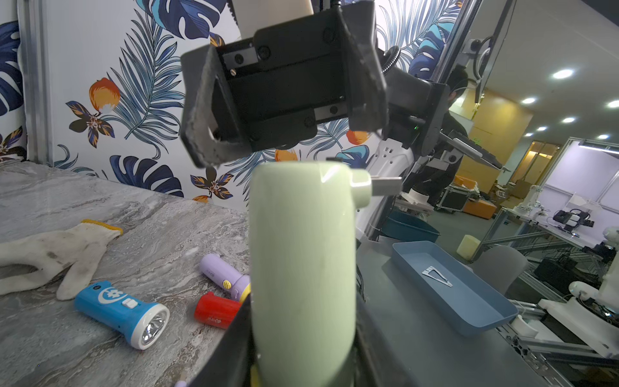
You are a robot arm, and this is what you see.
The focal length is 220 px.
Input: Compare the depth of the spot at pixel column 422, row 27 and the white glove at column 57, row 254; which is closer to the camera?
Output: white glove at column 57, row 254
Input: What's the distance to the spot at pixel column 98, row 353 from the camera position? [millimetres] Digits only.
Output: 259
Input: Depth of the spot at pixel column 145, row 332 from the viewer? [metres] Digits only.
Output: 0.268
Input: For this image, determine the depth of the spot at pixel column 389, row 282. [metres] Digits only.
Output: 0.562
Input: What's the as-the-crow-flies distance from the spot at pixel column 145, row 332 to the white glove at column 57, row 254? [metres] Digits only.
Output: 0.198
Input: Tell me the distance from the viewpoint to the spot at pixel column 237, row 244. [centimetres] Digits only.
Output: 51.8
